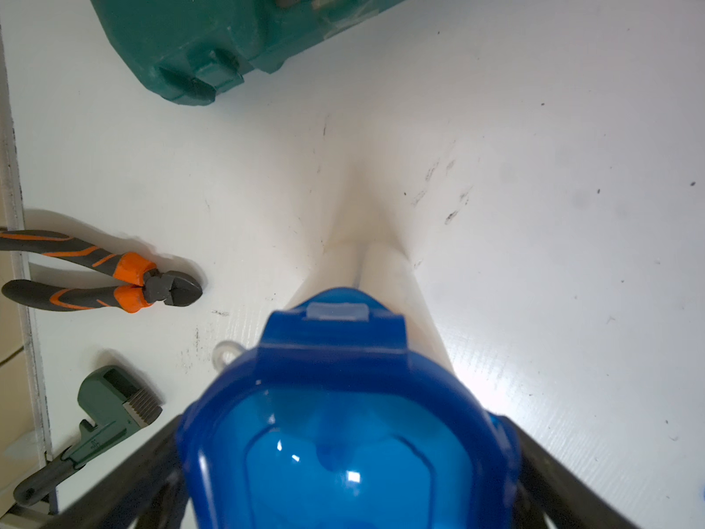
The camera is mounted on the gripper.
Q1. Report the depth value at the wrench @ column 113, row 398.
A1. Estimated at 0.24 m.

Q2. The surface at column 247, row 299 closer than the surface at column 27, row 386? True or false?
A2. True

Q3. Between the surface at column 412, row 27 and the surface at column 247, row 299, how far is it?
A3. Approximately 0.20 m.

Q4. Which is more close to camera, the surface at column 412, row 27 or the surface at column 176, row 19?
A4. It looks like the surface at column 176, row 19 is nearer.

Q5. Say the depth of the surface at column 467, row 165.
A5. The depth is 0.19 m.

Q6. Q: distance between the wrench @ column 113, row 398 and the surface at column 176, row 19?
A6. Straight line: 0.26 m.

